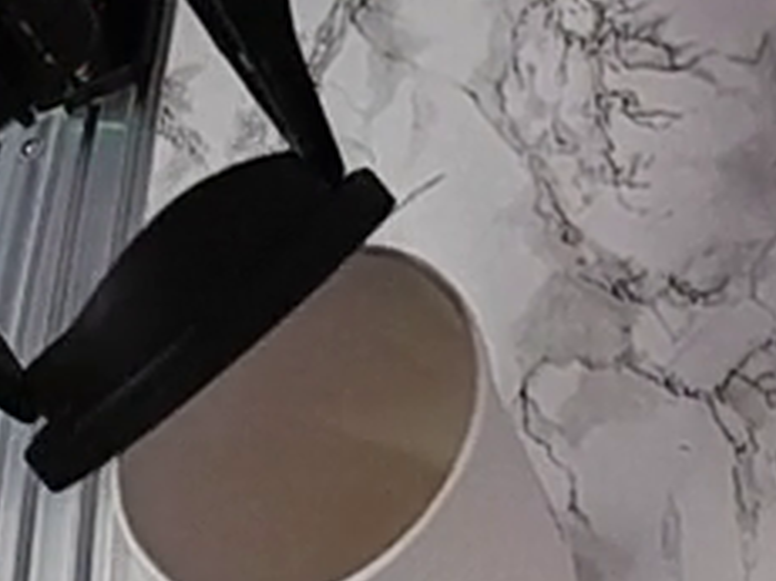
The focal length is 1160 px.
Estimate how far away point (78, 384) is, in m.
0.187
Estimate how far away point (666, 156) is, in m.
0.395
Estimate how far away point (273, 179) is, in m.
0.205
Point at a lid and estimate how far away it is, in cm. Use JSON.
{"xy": [253, 240], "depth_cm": 19.2}
